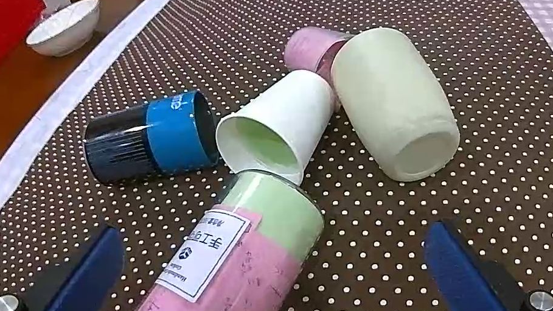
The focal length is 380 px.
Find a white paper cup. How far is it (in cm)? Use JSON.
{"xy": [272, 124], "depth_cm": 24.7}
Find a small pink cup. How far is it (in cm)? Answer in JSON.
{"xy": [312, 48], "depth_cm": 32.6}
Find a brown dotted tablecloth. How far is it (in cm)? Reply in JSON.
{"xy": [485, 230], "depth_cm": 21.5}
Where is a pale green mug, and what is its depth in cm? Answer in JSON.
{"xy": [394, 103], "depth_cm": 24.0}
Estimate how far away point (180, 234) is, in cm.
27.2
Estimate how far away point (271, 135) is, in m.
0.289
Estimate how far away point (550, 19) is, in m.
0.375
